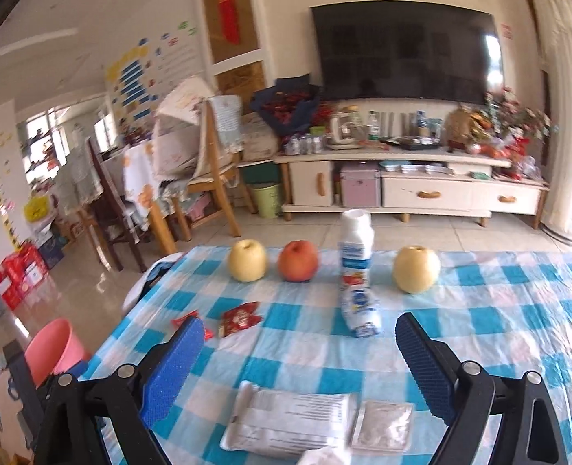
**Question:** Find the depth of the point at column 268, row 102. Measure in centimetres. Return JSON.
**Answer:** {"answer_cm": 144.6}

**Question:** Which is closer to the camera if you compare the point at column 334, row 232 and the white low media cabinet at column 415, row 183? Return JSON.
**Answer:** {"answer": "white low media cabinet at column 415, row 183"}

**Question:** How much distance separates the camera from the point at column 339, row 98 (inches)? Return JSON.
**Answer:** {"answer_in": 55.6}

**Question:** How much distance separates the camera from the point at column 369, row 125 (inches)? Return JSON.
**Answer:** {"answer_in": 55.7}

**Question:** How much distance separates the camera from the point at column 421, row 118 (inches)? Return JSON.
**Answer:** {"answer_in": 51.2}

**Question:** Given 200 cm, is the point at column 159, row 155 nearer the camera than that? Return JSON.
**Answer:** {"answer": true}

